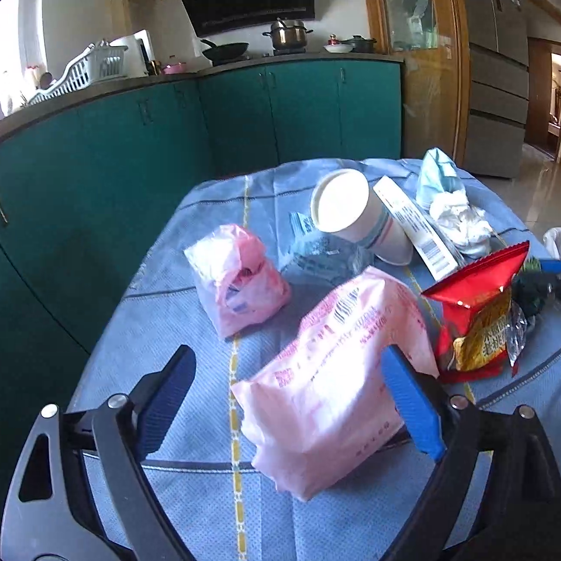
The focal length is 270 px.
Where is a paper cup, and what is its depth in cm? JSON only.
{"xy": [347, 209], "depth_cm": 18.5}
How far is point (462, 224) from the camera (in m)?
0.212
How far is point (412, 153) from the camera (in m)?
1.416
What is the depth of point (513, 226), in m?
0.259
